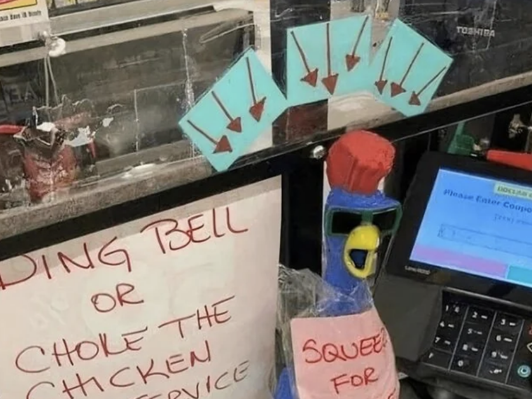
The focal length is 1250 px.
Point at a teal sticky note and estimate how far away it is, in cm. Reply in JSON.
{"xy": [233, 111], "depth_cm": 96.1}
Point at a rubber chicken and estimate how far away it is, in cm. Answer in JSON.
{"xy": [346, 275], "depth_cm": 100.0}
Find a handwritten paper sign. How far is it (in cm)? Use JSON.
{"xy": [134, 331], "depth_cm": 103.3}
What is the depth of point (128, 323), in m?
1.028
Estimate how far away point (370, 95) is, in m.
1.053
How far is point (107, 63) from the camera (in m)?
1.044
